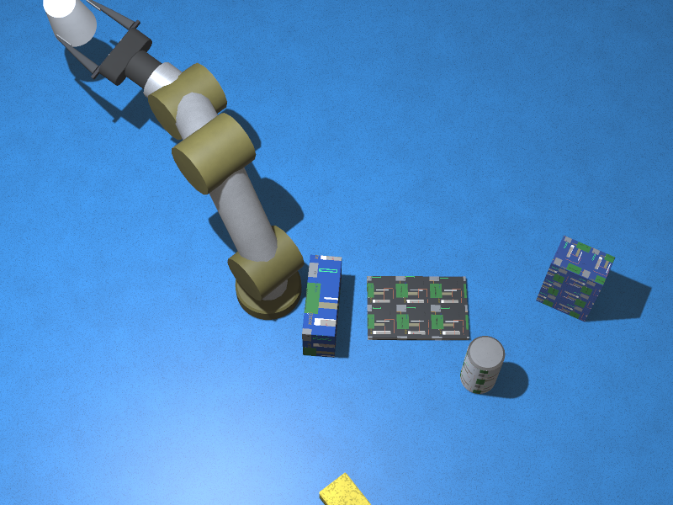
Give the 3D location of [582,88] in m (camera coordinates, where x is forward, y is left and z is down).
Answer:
(2.262, -0.527, -0.351)

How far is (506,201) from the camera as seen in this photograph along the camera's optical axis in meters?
2.129

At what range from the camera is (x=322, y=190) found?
2.138 meters

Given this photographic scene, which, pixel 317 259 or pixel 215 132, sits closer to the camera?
pixel 215 132

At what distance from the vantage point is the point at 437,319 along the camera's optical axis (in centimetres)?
199.5

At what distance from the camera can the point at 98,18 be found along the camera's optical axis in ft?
7.685

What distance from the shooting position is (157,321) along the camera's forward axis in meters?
2.000

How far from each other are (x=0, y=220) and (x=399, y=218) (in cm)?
79.4

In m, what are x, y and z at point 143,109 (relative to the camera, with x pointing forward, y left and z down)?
(2.228, 0.408, -0.301)

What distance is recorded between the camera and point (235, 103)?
223.8cm

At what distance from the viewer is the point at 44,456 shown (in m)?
1.875

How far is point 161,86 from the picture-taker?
6.060 feet

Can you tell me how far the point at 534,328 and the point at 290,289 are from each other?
468 mm

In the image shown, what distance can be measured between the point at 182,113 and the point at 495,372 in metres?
0.704

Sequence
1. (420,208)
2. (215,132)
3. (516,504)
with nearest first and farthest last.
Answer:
(215,132), (516,504), (420,208)

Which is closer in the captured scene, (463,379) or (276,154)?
(463,379)

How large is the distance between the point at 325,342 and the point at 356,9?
0.841 m

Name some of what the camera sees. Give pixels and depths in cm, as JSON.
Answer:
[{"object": "box", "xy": [321, 305], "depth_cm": 190.7}, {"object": "cup", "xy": [71, 20], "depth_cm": 187.3}]
